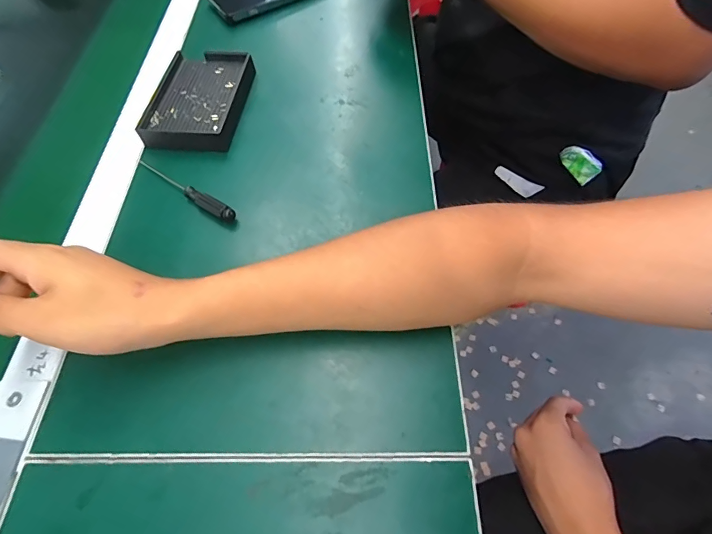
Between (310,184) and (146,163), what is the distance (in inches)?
6.77

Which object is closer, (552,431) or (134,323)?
(134,323)

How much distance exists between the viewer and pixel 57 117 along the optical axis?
157.7cm

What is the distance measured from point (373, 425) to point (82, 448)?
0.657ft

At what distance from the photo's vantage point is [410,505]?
241 millimetres

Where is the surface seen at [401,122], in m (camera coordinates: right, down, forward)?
(0.048, -0.154, 0.410)

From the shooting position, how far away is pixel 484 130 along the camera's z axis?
576mm

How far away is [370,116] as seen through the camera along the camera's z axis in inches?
16.35

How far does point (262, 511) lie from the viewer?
0.25 meters

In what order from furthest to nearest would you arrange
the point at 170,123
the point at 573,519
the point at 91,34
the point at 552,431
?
the point at 91,34, the point at 170,123, the point at 552,431, the point at 573,519

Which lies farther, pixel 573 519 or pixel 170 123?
pixel 170 123

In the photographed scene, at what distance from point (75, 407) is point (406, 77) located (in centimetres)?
45.0

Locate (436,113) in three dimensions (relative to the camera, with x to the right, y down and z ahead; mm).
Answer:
(131, -252, 633)

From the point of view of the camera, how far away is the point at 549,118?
1.660 feet

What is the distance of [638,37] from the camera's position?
1.134 feet

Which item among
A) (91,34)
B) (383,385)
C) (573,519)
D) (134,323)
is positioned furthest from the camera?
(91,34)

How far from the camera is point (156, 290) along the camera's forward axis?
0.26m

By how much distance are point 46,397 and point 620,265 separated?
395mm

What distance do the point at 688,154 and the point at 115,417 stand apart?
180.8 centimetres

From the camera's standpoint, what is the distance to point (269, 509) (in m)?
0.25

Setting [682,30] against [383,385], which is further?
[682,30]

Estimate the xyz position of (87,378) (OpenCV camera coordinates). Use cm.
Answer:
(-20.5, 8.6, 29.6)

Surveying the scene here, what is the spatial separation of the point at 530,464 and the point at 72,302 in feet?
1.27
